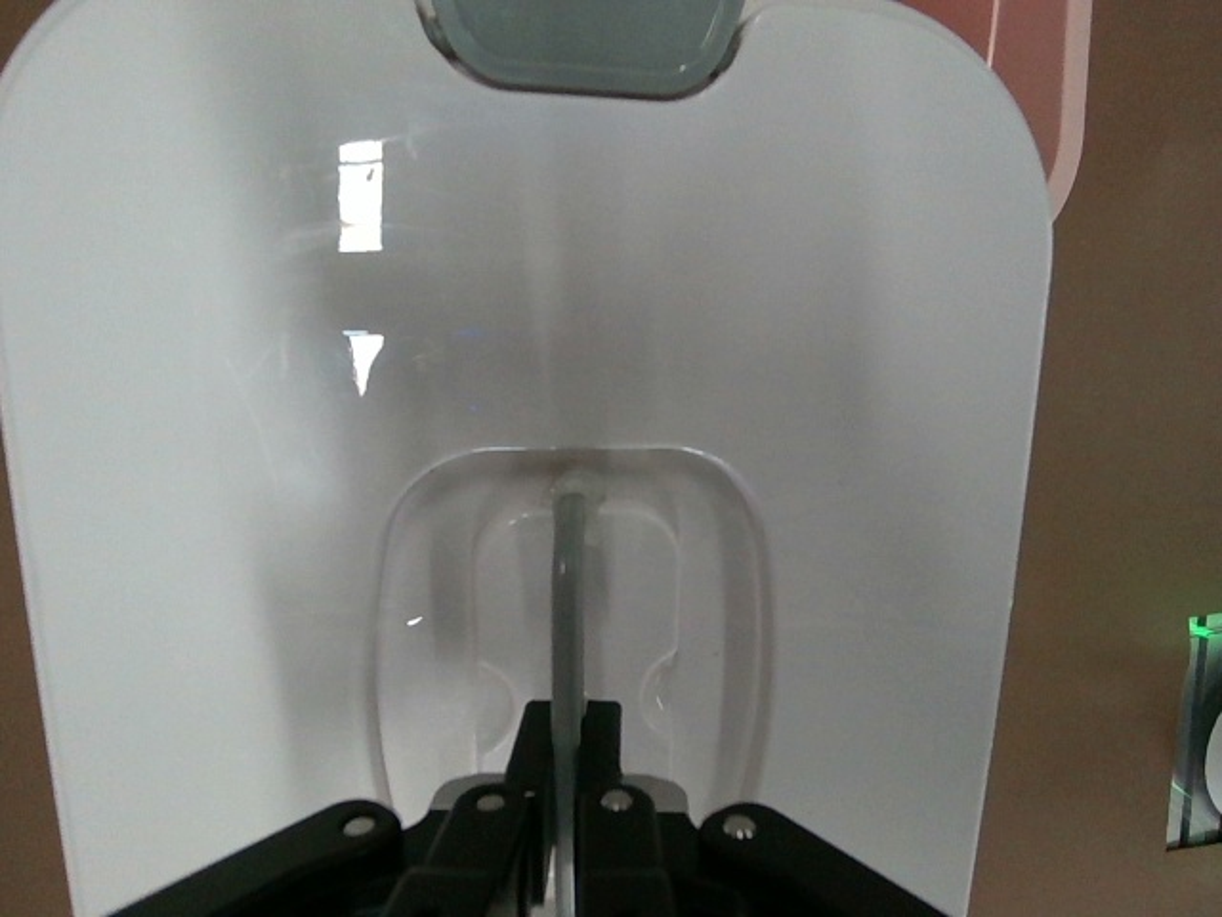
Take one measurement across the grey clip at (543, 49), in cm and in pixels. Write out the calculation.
Real size ≈ 6.5 cm
Edges: (440, 49), (730, 49)
Apparent size = 730 - 440 = 290 px
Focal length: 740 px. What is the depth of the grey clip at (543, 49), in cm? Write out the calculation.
Distance = focal length * real size / apparent size = 740 * 6.5 / 290 = 16.6 cm
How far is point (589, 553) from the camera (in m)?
0.185
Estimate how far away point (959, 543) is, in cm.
19.9
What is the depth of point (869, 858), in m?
0.213
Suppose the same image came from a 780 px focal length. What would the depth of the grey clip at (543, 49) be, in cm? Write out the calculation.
Distance = focal length * real size / apparent size = 780 * 6.5 / 290 = 17.5 cm
